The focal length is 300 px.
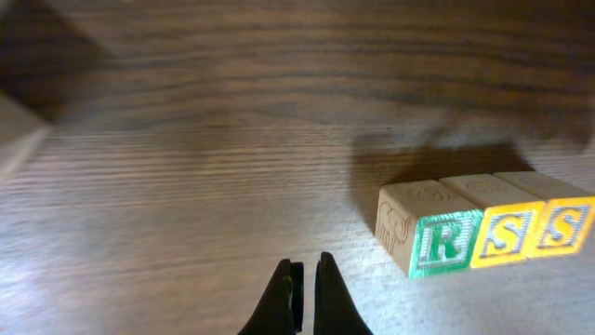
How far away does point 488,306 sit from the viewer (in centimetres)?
19.5

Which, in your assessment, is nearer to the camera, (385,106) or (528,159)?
(385,106)

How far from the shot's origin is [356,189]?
0.141 metres

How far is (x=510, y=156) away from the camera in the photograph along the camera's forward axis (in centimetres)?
15.4

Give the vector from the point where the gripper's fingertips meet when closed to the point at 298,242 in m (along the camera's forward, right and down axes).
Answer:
(0.049, 0.002, 0.002)

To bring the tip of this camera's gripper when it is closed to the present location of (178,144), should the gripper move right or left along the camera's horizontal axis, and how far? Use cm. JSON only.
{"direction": "left", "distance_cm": 4.5}

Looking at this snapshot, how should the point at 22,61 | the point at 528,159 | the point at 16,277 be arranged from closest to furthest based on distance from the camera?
the point at 22,61 → the point at 16,277 → the point at 528,159

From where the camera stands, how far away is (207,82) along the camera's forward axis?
0.111 m

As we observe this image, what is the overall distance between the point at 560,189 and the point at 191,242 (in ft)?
0.555

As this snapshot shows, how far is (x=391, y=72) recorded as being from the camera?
4.91 inches

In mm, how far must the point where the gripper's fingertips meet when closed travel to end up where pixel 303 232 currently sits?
48

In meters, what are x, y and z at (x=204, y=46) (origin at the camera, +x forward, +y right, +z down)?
(0.107, -0.033, -0.043)

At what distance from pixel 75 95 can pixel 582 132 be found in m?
0.234

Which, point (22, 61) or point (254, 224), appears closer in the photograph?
point (22, 61)

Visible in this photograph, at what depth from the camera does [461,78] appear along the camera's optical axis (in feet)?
0.435

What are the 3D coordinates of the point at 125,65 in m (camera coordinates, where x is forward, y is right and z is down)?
(0.103, -0.059, -0.035)

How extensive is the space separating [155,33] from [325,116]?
0.226ft

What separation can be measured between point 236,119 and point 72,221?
0.250ft

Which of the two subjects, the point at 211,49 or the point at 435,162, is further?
the point at 435,162

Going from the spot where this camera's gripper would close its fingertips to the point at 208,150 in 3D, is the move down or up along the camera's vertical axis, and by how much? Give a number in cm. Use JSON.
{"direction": "up", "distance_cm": 4.1}

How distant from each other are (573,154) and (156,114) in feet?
0.687

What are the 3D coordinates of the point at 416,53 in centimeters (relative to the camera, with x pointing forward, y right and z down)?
(12.4, 4.9, -4.7)

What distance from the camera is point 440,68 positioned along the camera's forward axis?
0.129 meters

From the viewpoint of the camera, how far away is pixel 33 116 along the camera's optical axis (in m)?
0.101

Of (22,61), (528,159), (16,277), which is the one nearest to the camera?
(22,61)

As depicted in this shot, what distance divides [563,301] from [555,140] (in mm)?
133

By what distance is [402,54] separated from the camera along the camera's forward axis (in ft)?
0.404
